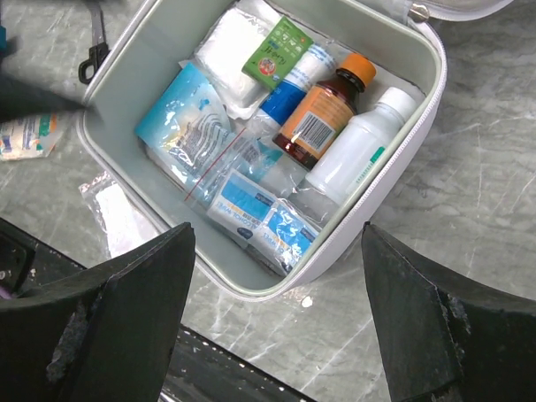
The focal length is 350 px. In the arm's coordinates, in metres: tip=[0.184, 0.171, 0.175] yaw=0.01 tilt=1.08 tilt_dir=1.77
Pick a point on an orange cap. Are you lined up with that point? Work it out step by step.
Orange cap: at (356, 63)
Spot straight below the gripper: (326, 237)
Gap right in the picture ~ 0.018 m
Gap up in the picture ~ 0.140 m
Picture right, in the arm's axes = (cos(yaw), sin(yaw)) = (cos(0.01), sin(0.01)) = (1.000, 0.010)
Picture up, in the arm's axes = (-sin(yaw), cos(yaw)) = (-0.010, 1.000)
Move = gap right * picture right + gap up * picture up = 0.018 * (1.000, 0.010) + 0.140 * (-0.010, 1.000) = (0.017, 0.140) m
New position = tip + move = (0.184, 0.171) + (0.017, 0.140) = (0.201, 0.311) m
Distance to move = sqrt(0.017**2 + 0.140**2) = 0.141 m
Lined up (within 0.02 m)? 0.141 >= 0.02, so no
